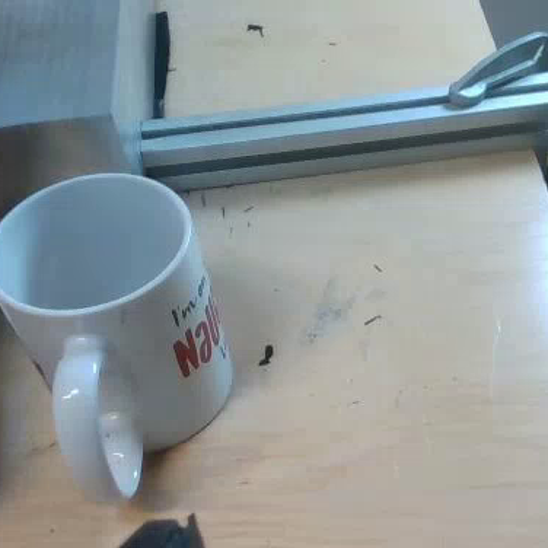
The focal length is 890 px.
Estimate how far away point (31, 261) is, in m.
0.374
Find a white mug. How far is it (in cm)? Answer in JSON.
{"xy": [95, 273], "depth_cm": 40.7}
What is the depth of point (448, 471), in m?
0.386
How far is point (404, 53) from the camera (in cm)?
59.1
